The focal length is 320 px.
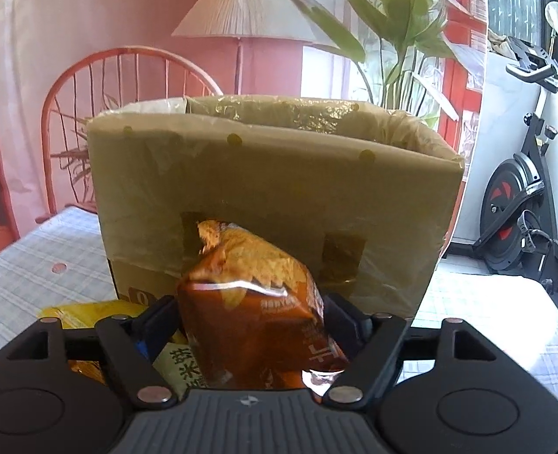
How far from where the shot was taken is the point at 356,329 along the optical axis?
9.7cm

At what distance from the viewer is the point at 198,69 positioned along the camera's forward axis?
489 mm

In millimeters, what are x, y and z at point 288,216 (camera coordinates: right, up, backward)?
(6, 7, -224)

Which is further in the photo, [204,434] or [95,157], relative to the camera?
[95,157]

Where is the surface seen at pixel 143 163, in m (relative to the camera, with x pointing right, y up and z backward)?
(-0.103, 0.049, -0.231)

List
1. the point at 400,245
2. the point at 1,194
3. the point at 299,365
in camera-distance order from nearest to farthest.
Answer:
the point at 299,365 < the point at 400,245 < the point at 1,194

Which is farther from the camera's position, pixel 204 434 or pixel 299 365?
pixel 299 365

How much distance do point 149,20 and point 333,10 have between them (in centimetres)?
31.2

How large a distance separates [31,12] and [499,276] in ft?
3.180

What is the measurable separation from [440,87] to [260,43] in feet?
1.126

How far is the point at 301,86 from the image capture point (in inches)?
20.42

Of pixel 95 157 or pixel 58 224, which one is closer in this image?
pixel 95 157

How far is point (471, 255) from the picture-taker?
1.388m

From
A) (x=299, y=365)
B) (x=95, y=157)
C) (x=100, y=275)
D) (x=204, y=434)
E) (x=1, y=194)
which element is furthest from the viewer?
(x=1, y=194)

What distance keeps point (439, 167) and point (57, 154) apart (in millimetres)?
652

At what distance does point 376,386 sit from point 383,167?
0.516 feet

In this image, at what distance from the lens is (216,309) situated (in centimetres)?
11.5

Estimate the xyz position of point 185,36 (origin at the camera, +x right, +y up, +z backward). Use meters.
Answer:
(-0.149, 0.316, -0.458)

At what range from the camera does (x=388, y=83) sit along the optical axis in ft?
1.696

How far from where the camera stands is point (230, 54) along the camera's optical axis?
1.582 ft

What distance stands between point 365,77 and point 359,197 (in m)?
0.405

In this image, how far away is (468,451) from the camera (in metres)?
0.038

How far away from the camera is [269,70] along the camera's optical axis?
1.646ft
